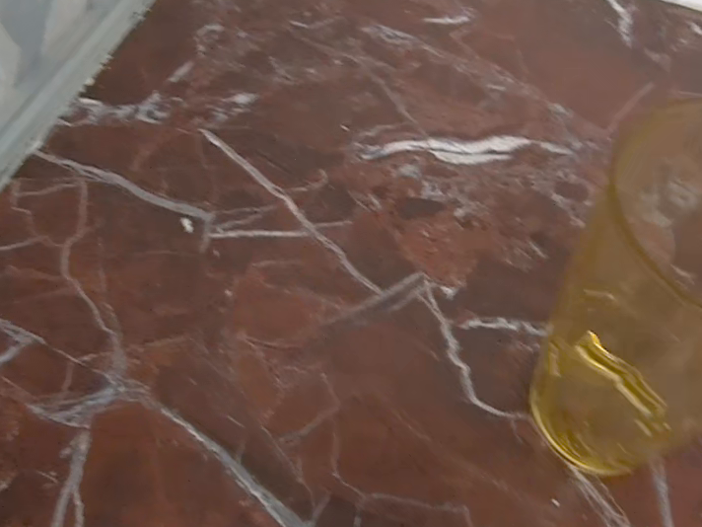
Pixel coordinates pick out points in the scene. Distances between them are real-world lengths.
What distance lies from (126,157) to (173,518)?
0.19m

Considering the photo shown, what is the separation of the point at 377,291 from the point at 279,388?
67 mm

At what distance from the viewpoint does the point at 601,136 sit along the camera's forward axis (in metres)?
0.39

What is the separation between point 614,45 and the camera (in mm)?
438

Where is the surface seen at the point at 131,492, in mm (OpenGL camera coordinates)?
(-88, -87, -277)

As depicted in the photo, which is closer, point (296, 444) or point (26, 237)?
point (296, 444)

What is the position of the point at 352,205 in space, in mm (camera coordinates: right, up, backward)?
(2, 29, -360)

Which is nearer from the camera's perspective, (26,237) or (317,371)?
(317,371)

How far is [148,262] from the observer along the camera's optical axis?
1.107 feet

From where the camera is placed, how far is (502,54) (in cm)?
42.9

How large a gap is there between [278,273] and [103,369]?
90 mm

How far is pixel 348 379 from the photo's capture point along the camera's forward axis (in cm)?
30.6

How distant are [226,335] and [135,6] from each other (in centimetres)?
23.8

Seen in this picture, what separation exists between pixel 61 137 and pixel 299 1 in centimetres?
17.5

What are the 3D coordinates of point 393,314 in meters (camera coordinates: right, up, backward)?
(0.022, -0.023, -0.324)

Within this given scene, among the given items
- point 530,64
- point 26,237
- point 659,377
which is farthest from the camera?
point 530,64

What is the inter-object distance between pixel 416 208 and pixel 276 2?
182 mm

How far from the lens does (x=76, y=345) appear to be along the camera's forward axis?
0.31 meters

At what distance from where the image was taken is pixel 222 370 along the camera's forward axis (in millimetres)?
307

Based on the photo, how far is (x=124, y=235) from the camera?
345 millimetres

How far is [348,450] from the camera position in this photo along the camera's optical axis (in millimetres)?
289

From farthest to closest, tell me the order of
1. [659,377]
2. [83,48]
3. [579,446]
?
[83,48]
[579,446]
[659,377]

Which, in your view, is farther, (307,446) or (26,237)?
(26,237)
